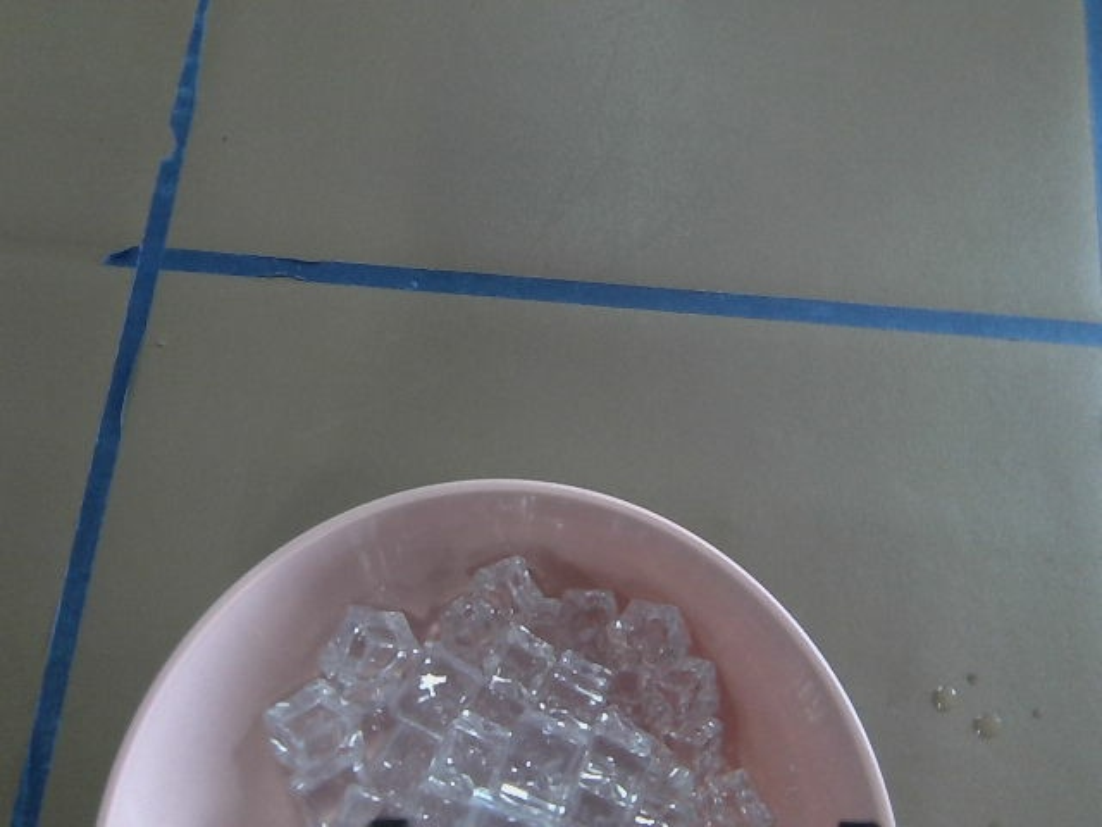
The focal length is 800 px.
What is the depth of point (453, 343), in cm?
33.1
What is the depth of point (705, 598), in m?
0.237
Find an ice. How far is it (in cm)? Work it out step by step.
Pixel: (369, 653)
Opposite edges: (338, 632), (403, 674)
Size in pixels = √((403 − 338)² + (674 − 632)²) = 77 px
Real size ≈ 2.7 cm
Distance = focal length × real size / size in pixels = 800 × 2.7 / 77 = 28.1 cm
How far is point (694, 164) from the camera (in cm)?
34.7
